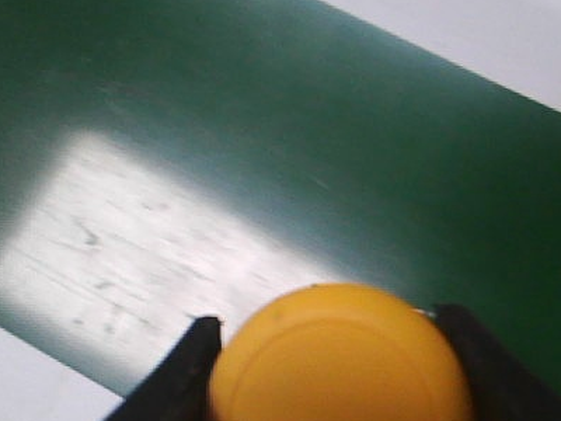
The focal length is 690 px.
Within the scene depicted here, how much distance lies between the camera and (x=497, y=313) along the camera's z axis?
0.706ft

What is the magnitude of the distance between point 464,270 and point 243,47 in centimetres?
10.7

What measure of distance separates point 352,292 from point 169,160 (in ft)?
0.481

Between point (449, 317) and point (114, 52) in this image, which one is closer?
point (449, 317)

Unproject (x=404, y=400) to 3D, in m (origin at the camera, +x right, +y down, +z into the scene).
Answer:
(0.017, 0.026, 0.094)

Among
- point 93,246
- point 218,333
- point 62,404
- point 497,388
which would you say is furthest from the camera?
point 62,404

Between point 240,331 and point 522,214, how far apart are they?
0.475ft

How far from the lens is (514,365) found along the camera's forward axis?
0.091 m

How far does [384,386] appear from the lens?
94 millimetres

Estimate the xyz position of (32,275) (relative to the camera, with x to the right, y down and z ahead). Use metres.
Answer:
(-0.082, 0.021, 0.237)

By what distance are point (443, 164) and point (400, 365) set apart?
14.0 centimetres

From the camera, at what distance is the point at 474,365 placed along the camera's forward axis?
0.301 ft

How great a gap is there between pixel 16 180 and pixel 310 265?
0.349 ft

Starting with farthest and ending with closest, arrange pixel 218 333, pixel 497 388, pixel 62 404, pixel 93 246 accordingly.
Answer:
pixel 62 404 → pixel 93 246 → pixel 218 333 → pixel 497 388

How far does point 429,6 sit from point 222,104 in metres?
0.128

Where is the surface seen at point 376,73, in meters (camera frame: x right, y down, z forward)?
(0.033, -0.047, 0.233)

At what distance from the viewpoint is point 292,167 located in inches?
9.11

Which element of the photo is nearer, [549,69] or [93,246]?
[93,246]

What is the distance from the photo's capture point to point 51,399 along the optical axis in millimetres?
300

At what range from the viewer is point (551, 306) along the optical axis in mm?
213

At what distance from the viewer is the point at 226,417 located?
0.095m

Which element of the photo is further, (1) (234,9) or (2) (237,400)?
(1) (234,9)

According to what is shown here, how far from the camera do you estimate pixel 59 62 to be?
25.2 centimetres
